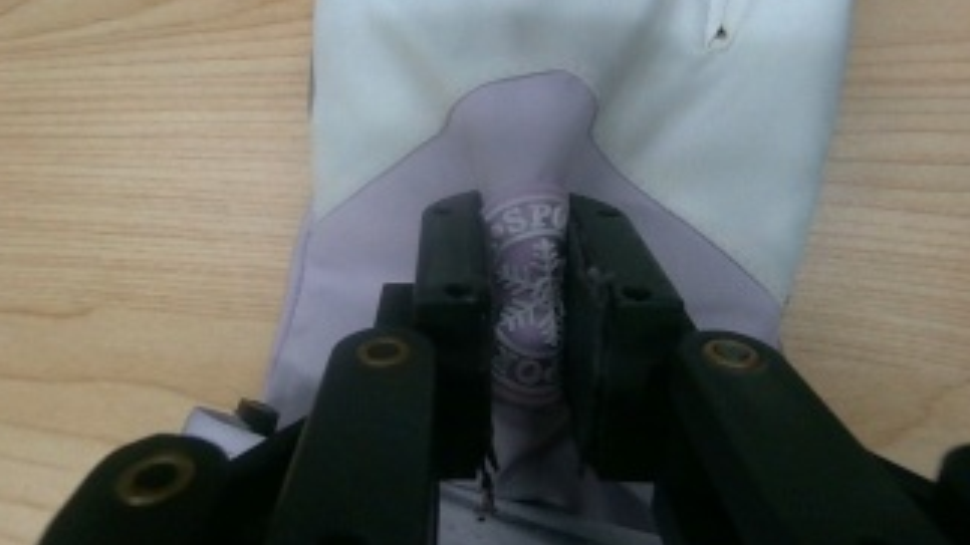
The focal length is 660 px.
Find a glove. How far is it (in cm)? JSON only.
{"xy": [579, 31], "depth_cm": 9.7}
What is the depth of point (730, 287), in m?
0.111
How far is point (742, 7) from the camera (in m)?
0.105
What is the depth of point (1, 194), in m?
0.172
